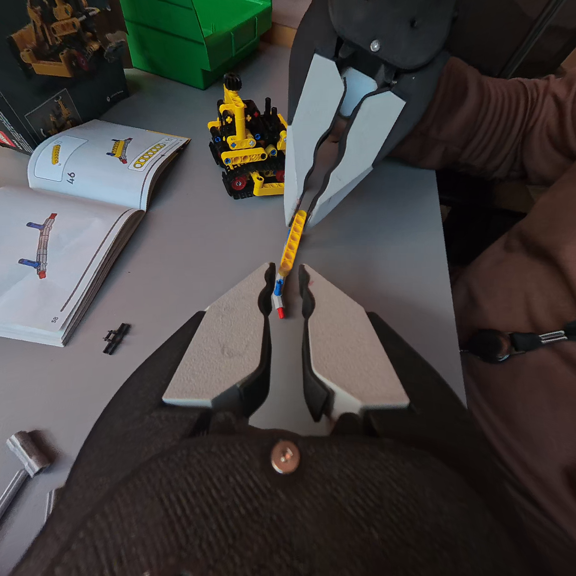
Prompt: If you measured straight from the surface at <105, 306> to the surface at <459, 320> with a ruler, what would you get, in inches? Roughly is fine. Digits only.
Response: 13

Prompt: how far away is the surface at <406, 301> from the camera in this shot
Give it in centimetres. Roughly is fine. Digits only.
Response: 20

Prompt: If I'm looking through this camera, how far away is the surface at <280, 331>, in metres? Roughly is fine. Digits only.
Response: 0.18

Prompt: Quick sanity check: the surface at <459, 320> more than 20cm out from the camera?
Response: Yes

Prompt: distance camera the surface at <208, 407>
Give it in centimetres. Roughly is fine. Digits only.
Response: 6

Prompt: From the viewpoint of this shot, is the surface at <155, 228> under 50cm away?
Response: Yes

